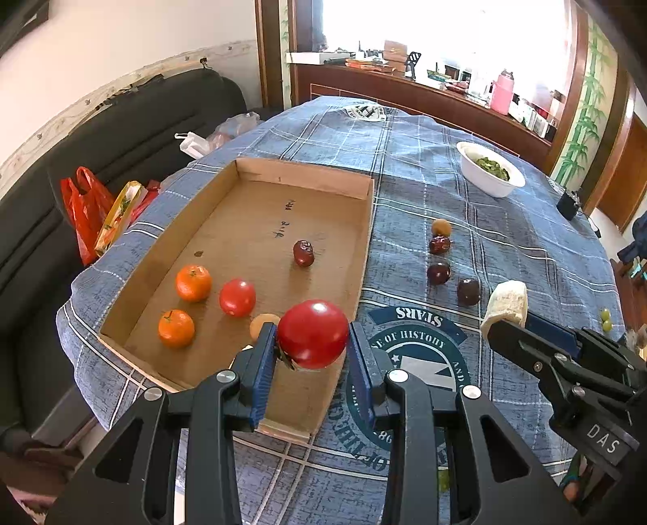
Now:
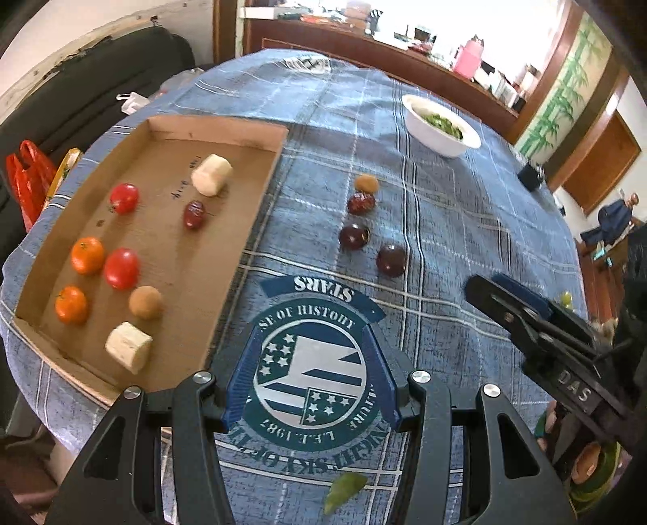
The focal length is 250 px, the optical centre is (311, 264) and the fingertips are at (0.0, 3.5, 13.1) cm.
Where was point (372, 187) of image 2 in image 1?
[447, 231]
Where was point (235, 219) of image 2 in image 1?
[339, 258]
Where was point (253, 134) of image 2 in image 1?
[340, 183]
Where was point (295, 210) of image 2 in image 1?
[388, 251]
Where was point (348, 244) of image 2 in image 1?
[435, 279]
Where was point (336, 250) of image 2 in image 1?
[425, 285]
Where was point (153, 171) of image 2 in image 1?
[246, 209]
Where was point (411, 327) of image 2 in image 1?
[486, 345]
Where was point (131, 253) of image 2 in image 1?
[247, 283]
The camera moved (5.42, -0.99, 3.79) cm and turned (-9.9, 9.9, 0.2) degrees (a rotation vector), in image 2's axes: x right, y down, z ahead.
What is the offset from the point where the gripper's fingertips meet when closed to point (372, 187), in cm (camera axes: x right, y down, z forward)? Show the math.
Match in image 1: (447, 231)
Lens distortion: too large to triangulate
Depth by eye ~ 25.3 cm
Right of the camera ~ 6.6 cm
Down from the camera ~ -8.2 cm
From the fingertips = (right, down, depth) - fingertips = (6.6, -8.2, 25.3) - (0.0, 3.5, 13.1) = (6.6, -11.7, 12.2) cm
Between the fingers? no
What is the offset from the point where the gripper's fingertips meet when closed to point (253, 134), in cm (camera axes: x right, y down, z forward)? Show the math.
Match in image 1: (340, 183)
Lens distortion: too large to triangulate
Depth by eye ~ 26.2 cm
Right of the camera ~ -6.9 cm
Down from the camera ~ -15.4 cm
From the fingertips = (right, down, depth) - fingertips = (-6.9, -15.4, 26.2) - (0.0, 3.5, 13.1) = (-6.9, -18.9, 13.1) cm
Between the fingers? no
